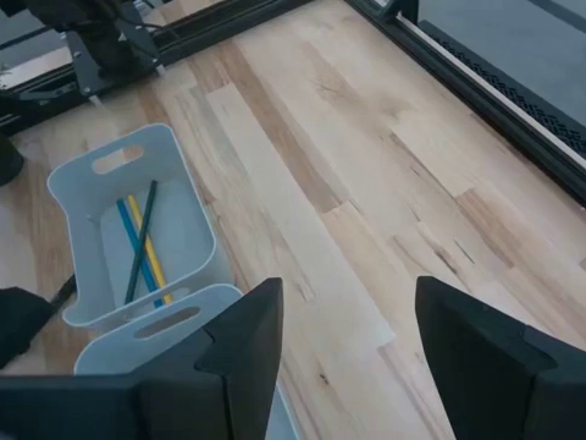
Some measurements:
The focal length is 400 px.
Query: what's the side-to-side gap from the fingers to the yellow pencil at column 132, row 199
Result: Left: 22.3 centimetres.
Query: If we only count the gripper's forward direction, how far is the yellow pencil at column 132, row 199 from the fingertips?
Result: 34.9 centimetres.
